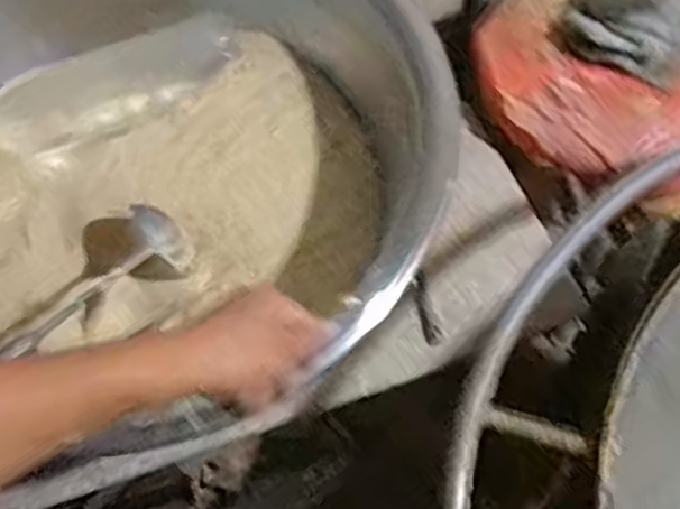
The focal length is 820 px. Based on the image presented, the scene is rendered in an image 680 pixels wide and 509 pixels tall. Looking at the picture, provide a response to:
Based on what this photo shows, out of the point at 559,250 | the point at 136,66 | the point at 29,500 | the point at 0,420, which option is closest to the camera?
the point at 0,420

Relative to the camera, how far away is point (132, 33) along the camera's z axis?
2.952 feet

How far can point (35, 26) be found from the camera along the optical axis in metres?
0.863

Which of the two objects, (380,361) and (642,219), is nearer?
(380,361)

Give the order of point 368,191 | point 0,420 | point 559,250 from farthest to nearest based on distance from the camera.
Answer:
point 368,191
point 559,250
point 0,420

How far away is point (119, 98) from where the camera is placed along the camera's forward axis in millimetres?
935

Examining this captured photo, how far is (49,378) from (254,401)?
7.11 inches

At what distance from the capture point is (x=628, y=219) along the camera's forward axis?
0.937m

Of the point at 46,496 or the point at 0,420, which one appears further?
the point at 46,496

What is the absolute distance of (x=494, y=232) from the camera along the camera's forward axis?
864mm

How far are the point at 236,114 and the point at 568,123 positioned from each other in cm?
35.6

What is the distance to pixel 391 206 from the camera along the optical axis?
0.790 meters

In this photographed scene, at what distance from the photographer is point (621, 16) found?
0.867 m

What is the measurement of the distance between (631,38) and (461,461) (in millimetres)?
518

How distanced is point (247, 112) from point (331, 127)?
0.314 ft

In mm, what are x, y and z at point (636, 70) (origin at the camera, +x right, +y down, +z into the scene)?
(307, -192, 867)

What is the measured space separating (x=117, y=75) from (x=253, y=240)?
0.908 ft

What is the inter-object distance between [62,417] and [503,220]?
0.546 metres

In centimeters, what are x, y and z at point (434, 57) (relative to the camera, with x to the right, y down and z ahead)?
(8.2, -17.2, 71.3)

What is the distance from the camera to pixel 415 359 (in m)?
0.796

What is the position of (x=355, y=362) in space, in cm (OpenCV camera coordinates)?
(1.4, 10.2, 78.5)

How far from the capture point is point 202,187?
86.3 centimetres
